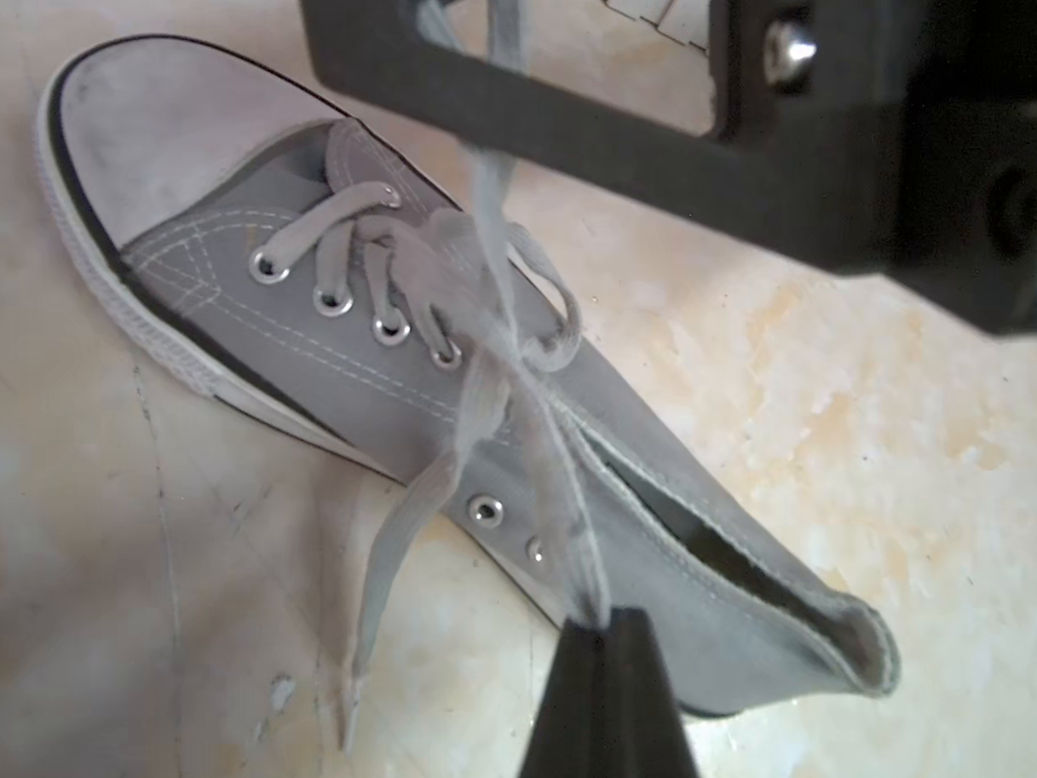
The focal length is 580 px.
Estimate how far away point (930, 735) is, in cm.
21.7
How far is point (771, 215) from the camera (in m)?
0.072
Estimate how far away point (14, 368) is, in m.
0.145
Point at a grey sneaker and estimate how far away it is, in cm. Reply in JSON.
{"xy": [247, 223], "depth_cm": 14.1}
